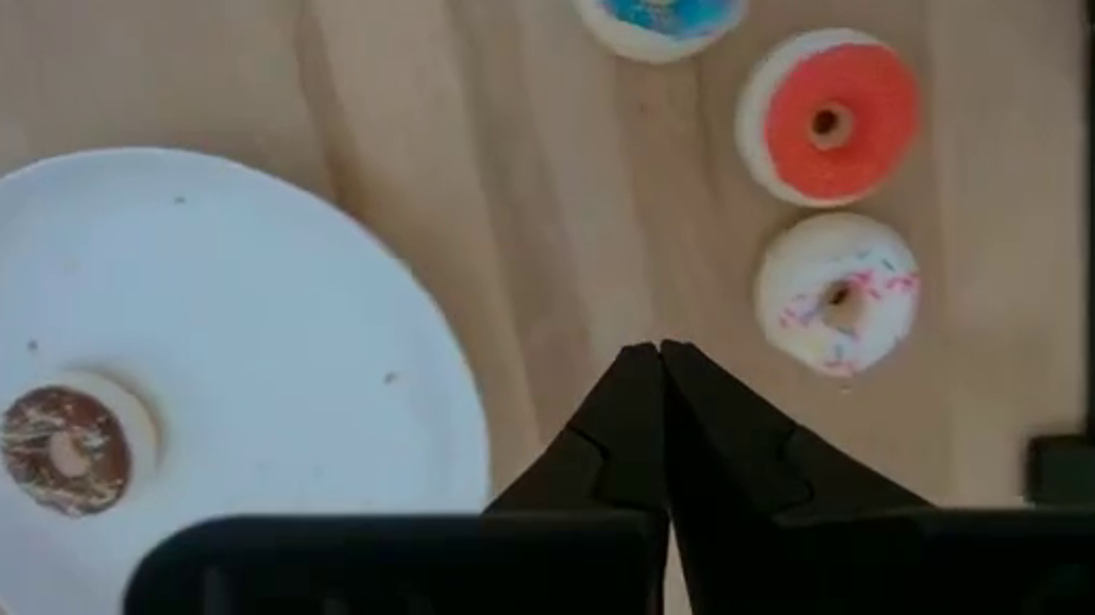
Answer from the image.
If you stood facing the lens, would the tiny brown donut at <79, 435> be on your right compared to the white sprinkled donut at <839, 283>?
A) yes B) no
A) yes
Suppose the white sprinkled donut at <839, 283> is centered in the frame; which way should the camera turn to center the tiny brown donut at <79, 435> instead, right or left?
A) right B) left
B) left
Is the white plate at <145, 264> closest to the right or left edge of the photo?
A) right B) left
B) left
